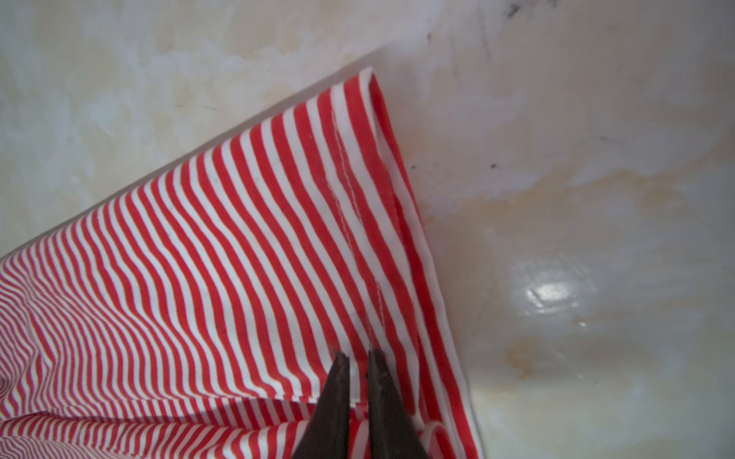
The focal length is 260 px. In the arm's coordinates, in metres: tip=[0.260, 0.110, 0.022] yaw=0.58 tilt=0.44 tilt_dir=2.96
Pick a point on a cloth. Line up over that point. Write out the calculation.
Cloth: pixel (182, 310)
Going straight down, the gripper lands at: (360, 356)
Gap right in the picture ≈ -0.090 m
Gap up in the picture ≈ 0.004 m
Picture right, in the arm's axes = (cos(yaw), sin(yaw)) = (cos(0.58), sin(0.58)) = (0.836, 0.548)
Picture up, in the arm's axes = (-sin(yaw), cos(yaw)) = (-0.548, 0.836)
Move = gap right · picture right + gap up · picture up = -0.090 · (0.836, 0.548) + 0.004 · (-0.548, 0.836) = (-0.077, -0.046) m
Goal = tip + move = (0.260, 0.110) + (-0.077, -0.046) = (0.183, 0.064) m
Distance to move = √((-0.077)² + (-0.046)²) = 0.090 m
Lined up to begin with (within 0.02 m)? 0.090 ≥ 0.02, so no
